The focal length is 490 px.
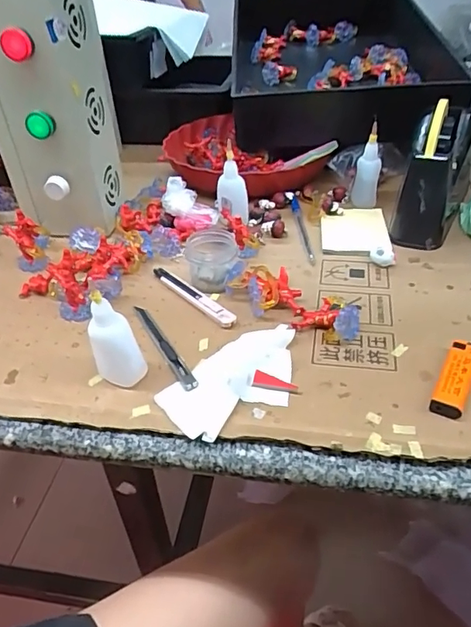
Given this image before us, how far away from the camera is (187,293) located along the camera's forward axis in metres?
0.51

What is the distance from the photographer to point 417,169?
1.760 feet

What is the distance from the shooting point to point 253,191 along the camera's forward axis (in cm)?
68.3

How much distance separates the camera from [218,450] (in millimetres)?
369

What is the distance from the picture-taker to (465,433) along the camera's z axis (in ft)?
1.17

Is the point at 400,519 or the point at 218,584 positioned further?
the point at 400,519

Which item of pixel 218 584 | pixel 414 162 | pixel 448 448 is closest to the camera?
pixel 448 448

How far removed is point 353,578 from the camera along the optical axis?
1009 mm

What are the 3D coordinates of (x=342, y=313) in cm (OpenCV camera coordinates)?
(9.4, 0.0, 43.5)

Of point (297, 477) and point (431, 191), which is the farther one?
point (431, 191)

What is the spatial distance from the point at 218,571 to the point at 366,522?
724 millimetres

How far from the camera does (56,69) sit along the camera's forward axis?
527 millimetres

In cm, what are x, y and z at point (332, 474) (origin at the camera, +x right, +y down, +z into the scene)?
(6.9, 11.5, 35.1)

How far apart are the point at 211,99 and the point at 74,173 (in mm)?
345

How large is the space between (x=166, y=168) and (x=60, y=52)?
28.2 cm

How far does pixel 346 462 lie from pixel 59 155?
0.46 m

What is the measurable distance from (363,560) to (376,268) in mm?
757

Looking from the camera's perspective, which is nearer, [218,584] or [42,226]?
[218,584]

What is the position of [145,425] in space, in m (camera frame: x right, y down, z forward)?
(-0.070, 0.087, 0.383)

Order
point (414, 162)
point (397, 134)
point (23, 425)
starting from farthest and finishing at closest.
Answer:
point (397, 134) > point (414, 162) > point (23, 425)

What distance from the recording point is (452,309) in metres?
0.47

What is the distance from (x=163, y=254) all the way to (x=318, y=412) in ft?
0.97

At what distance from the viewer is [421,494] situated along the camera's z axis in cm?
33.9
